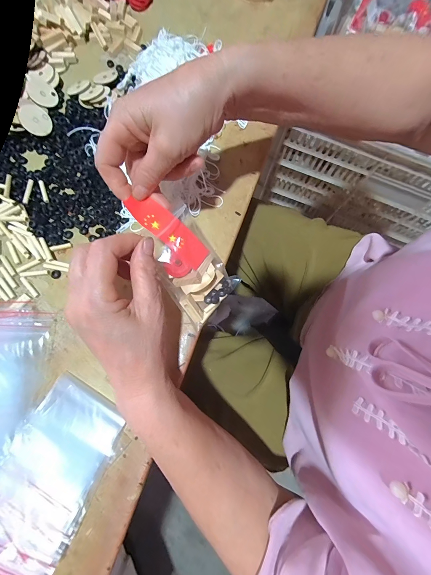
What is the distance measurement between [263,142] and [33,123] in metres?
0.28

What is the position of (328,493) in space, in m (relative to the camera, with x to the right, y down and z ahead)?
(0.111, 0.203, 0.262)

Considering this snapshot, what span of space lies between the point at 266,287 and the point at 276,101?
1.039 feet

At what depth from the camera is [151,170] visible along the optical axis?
223 millimetres

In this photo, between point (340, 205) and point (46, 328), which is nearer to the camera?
point (46, 328)

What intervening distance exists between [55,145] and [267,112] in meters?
0.27

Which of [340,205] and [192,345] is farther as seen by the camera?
[340,205]

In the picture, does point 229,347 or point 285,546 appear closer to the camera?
point 285,546

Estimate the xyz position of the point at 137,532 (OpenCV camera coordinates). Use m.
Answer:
(-0.263, 0.819, 0.890)

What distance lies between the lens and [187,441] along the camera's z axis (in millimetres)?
225

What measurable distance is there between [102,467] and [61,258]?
0.23 m

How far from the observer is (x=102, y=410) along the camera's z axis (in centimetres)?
26.7

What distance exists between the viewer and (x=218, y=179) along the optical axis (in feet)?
1.10

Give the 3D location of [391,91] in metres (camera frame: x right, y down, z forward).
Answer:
(0.152, -0.169, 0.229)

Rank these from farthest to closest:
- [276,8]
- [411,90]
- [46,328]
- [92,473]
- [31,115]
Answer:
[276,8] > [31,115] > [46,328] > [92,473] > [411,90]

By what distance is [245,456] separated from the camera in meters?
0.28

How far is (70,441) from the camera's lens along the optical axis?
263 mm

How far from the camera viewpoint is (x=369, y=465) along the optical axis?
0.693 feet

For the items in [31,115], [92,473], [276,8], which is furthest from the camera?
[276,8]

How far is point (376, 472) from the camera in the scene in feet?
0.67

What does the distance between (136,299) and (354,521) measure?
0.852 ft

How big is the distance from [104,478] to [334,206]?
2.257 feet

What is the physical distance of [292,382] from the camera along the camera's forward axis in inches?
14.31
